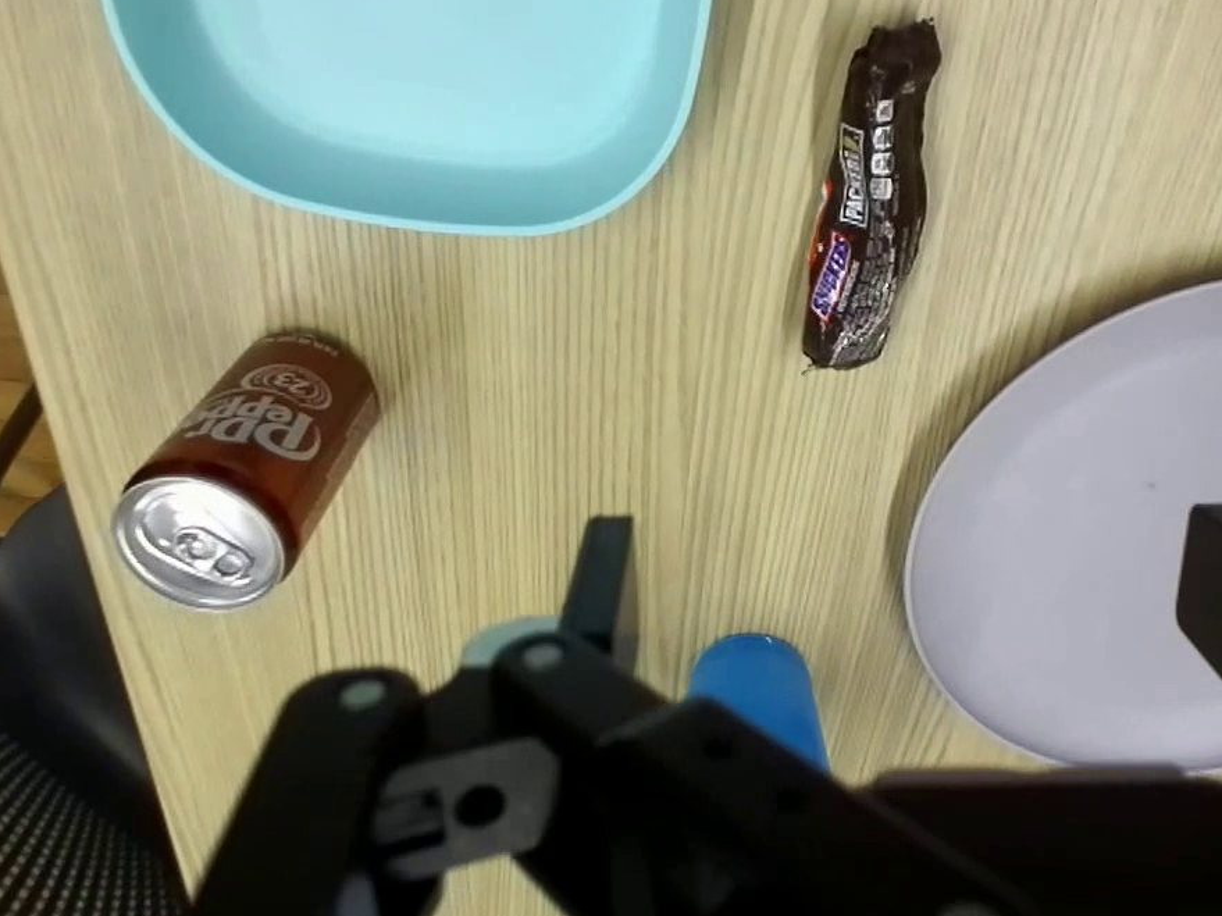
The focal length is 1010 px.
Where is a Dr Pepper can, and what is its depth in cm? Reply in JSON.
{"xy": [255, 453], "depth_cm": 33.1}
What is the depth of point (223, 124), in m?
0.343
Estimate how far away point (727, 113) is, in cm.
35.6
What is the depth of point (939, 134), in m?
0.359
